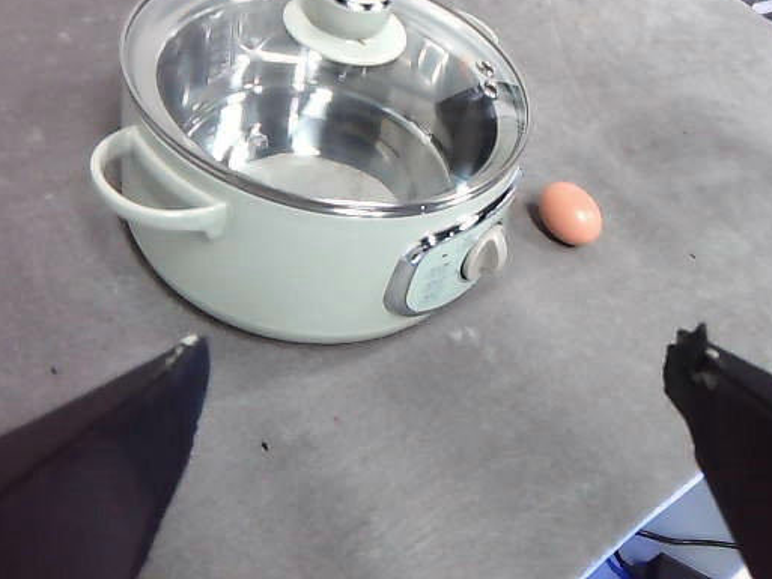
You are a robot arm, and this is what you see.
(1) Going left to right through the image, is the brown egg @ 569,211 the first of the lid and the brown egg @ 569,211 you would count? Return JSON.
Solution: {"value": "no"}
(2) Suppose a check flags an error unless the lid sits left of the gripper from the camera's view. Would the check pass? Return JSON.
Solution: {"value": "yes"}
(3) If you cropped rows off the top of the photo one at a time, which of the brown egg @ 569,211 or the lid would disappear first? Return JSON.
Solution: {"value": "the lid"}
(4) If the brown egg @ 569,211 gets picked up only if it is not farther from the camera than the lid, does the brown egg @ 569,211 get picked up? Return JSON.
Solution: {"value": "no"}
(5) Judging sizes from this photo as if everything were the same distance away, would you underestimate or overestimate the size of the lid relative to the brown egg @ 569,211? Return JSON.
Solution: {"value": "overestimate"}
